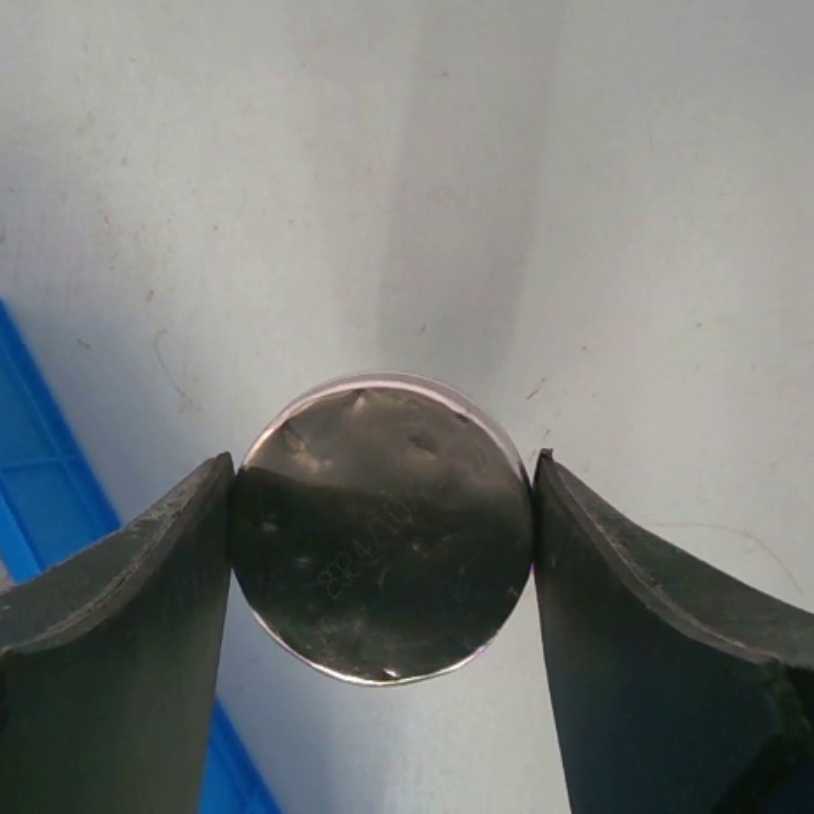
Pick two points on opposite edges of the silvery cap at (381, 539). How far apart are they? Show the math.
Real span ≈ 5.7 cm
Edges: (381, 373), (381, 684)
Span in the image = 684 - 373 = 311 px
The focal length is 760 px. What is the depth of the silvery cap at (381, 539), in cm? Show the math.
Distance from the camera = focal length × real span / span in the image = 760 × 5.7 / 311 = 13.9 cm
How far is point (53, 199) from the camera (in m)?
0.34
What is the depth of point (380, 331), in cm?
33.3
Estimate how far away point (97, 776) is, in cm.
7.1
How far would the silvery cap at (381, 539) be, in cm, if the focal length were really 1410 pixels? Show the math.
Distance from the camera = focal length × real span / span in the image = 1410 × 5.7 / 311 = 25.8 cm
